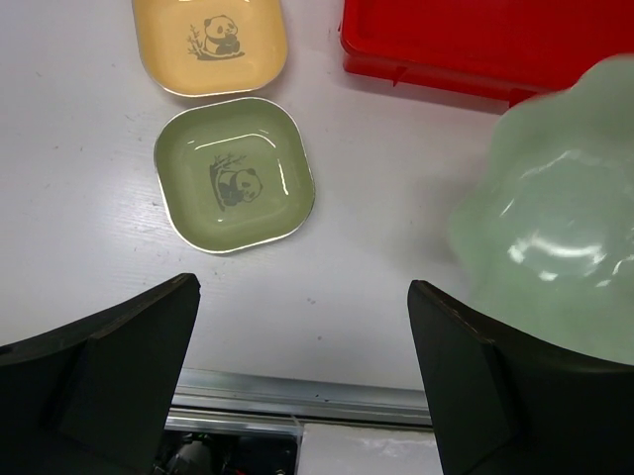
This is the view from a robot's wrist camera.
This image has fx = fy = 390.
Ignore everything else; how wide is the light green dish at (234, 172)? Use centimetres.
14.6 centimetres.

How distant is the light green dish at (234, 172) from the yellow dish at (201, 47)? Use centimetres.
13.7 centimetres.

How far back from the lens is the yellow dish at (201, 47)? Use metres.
0.406 metres.

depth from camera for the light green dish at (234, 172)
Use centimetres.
40.6 centimetres.

